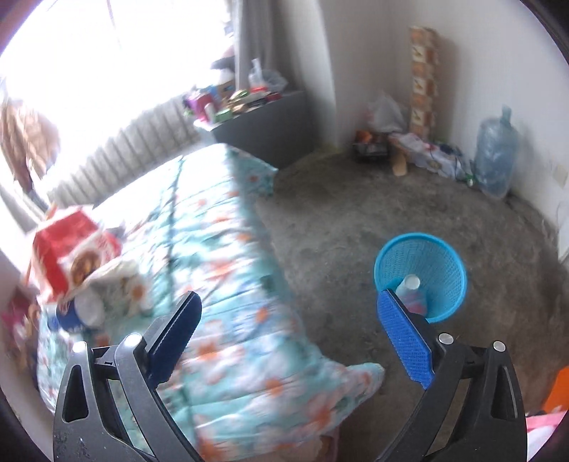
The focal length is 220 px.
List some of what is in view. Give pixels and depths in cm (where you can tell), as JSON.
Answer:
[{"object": "blue basket", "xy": [437, 270], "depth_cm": 52.5}, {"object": "clear bottle", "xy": [409, 288]}, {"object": "big water jug", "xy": [496, 156]}]

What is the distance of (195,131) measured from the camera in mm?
1973

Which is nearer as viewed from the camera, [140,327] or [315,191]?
[140,327]

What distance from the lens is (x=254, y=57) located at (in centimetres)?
97.6

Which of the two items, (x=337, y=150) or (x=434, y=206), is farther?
(x=337, y=150)

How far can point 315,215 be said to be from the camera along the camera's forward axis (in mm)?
935

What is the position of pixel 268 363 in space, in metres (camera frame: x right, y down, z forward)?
(-0.020, 0.114, 0.168)

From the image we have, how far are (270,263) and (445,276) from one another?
520 millimetres

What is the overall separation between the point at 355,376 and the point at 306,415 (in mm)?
84

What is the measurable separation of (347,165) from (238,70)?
2.813ft

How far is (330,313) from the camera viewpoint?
65.1cm

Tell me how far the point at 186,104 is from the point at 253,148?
0.947 m

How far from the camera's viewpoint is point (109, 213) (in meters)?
0.391

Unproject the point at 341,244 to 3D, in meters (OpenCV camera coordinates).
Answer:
(0.192, 0.041, 0.812)

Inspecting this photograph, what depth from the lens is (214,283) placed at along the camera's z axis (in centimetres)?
23.0

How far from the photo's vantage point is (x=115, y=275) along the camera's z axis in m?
0.179

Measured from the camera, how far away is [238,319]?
198mm

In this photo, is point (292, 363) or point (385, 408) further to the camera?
point (385, 408)
